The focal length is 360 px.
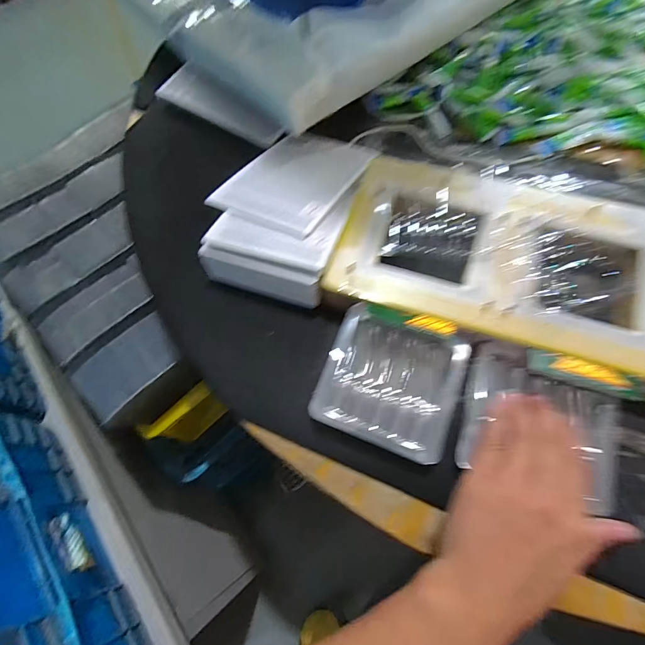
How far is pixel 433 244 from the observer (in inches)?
13.16

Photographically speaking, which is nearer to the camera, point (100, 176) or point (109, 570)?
point (109, 570)

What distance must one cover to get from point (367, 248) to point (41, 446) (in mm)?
464

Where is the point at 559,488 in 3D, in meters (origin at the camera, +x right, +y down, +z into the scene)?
(0.152, 0.107, 0.233)

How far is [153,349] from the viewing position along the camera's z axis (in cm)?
47.5

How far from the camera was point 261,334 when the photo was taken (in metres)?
0.34

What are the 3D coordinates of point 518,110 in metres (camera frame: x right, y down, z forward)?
(0.229, -0.248, 0.423)

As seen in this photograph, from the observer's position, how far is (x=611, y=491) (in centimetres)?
25.5

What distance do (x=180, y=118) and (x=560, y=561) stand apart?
585mm

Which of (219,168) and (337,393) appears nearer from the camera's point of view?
(337,393)

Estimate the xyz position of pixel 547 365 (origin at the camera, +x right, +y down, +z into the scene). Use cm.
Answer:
(17.6, 3.4, 28.3)

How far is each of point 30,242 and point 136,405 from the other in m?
0.32

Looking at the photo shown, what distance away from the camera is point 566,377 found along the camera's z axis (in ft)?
0.91

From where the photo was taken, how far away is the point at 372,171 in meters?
0.37

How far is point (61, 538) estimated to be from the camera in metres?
0.35

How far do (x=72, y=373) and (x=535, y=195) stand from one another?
1.864 ft

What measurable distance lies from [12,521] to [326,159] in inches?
18.65

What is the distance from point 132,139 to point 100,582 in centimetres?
52.3

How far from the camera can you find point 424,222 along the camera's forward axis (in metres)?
0.34

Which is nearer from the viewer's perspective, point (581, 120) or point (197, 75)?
point (581, 120)

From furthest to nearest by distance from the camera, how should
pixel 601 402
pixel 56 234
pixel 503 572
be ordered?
pixel 56 234 → pixel 601 402 → pixel 503 572

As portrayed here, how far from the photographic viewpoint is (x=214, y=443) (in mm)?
629

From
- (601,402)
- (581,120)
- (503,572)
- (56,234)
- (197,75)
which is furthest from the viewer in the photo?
(56,234)
